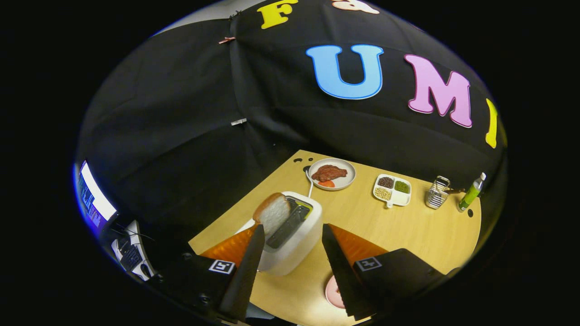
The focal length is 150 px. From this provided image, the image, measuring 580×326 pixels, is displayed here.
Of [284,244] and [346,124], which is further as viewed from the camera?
[346,124]

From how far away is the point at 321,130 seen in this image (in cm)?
71.8

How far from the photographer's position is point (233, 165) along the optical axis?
87.8 centimetres

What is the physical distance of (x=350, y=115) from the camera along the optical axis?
1.910 ft

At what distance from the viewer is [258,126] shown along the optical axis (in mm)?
883

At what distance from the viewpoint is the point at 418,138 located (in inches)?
17.74

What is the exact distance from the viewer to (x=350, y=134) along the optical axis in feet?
2.108

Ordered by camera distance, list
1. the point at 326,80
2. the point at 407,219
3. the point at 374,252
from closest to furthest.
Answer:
1. the point at 374,252
2. the point at 407,219
3. the point at 326,80

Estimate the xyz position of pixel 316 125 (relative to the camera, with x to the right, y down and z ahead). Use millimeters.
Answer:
(110, -254, 715)

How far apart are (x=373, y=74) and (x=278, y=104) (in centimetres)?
52.6

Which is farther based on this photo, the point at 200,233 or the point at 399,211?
the point at 200,233

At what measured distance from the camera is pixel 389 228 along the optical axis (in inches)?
14.24

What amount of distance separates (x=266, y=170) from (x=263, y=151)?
16.7cm

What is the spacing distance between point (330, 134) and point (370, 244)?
67.9 cm

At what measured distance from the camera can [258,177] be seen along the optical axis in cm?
104.7

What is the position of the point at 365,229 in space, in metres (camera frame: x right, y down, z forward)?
(0.219, 0.213, 0.384)

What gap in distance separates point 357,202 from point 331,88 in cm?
53.8

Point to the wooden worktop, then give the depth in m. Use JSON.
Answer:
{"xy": [408, 226], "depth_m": 0.341}
